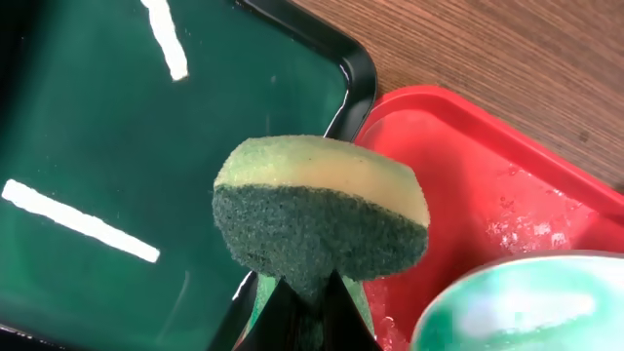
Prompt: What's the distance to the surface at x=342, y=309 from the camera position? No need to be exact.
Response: 69 mm

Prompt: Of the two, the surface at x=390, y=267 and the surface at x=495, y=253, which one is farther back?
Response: the surface at x=495, y=253

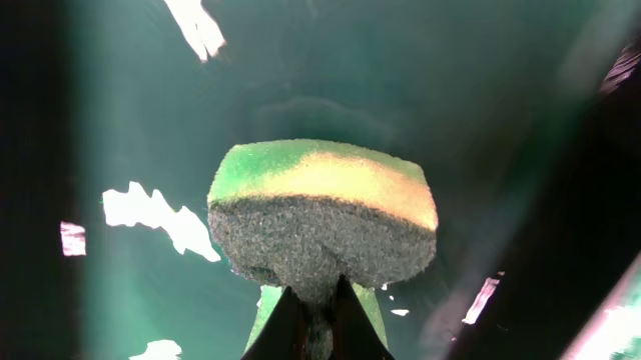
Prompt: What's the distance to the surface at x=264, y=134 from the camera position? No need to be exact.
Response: 113 mm

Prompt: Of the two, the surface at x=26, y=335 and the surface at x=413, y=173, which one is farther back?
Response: the surface at x=26, y=335

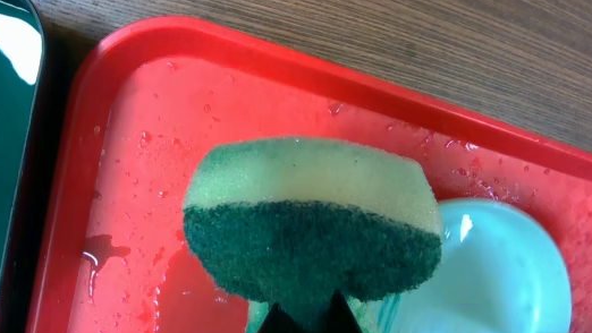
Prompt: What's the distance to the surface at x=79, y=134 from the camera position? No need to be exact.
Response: 169 mm

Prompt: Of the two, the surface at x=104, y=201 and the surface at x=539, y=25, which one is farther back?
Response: the surface at x=539, y=25

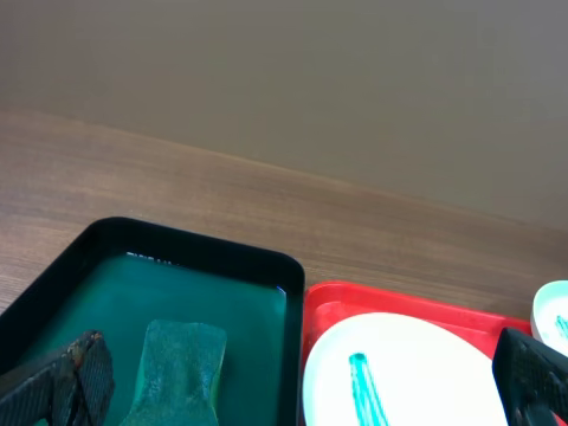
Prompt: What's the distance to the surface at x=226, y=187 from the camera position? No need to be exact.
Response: 516 mm

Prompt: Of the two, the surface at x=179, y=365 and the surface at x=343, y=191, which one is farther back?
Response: the surface at x=343, y=191

